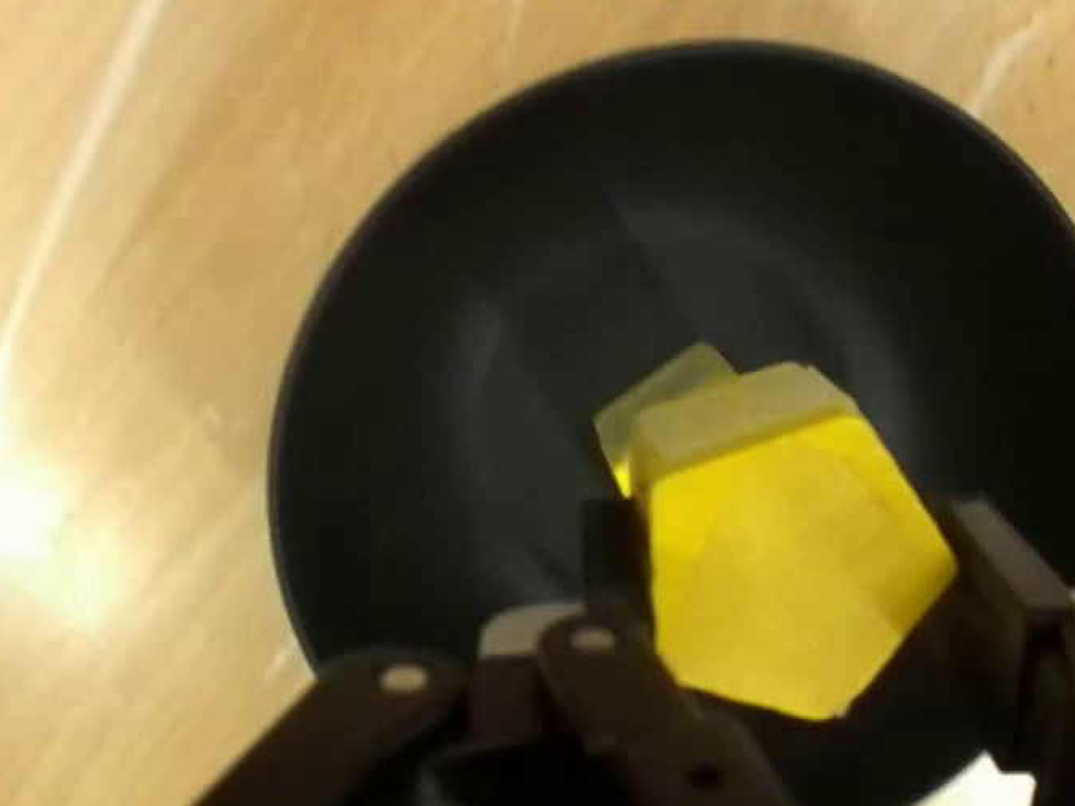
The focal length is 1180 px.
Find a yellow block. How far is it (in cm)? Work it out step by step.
Location: (802, 568)
Endpoints: (652, 589), (920, 504)
Apparent span = √((920 − 652)² + (589 − 504)²) = 281 px
Real span ≈ 3.6 cm
Distance = focal length × real span / apparent span = 1180 × 3.6 / 281 = 15.1 cm
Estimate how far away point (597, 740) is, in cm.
10.0
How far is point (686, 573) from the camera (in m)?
0.151
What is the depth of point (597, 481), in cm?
29.6
